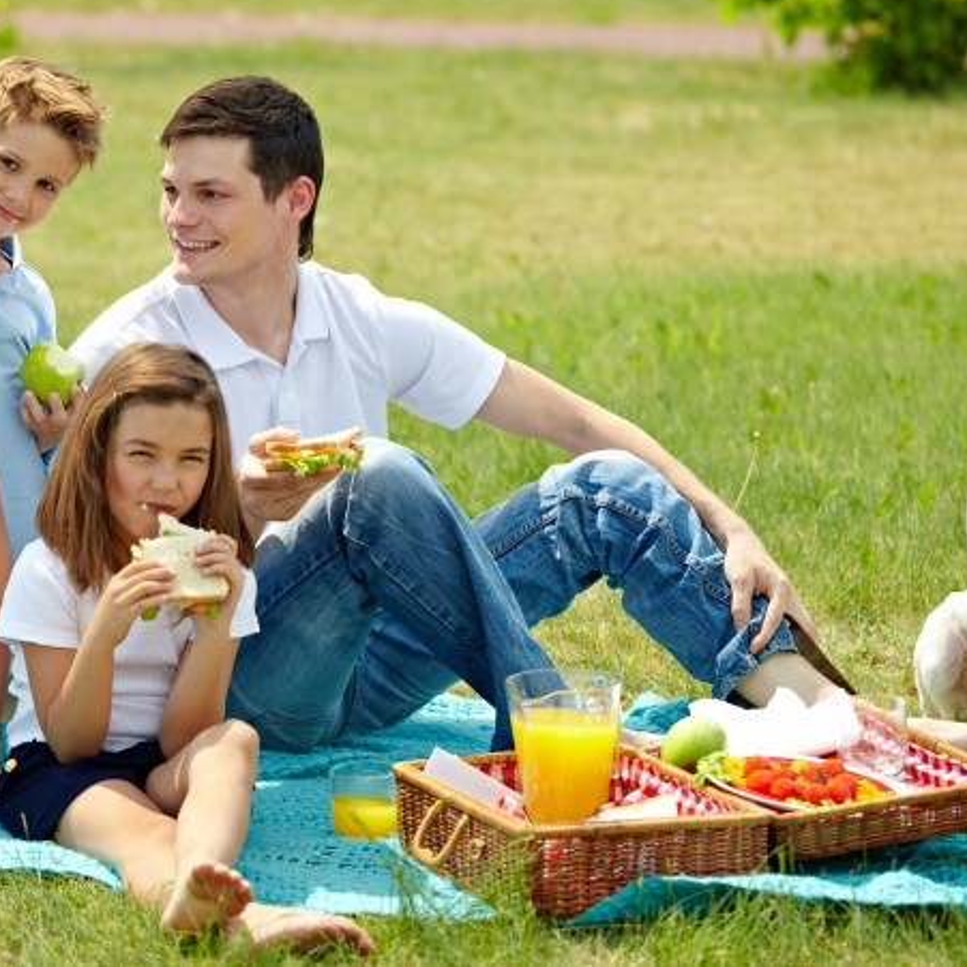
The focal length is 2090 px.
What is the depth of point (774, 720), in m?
4.516
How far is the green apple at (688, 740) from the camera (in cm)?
450.8
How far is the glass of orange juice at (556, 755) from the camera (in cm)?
419.9
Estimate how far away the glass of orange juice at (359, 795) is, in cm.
469.5
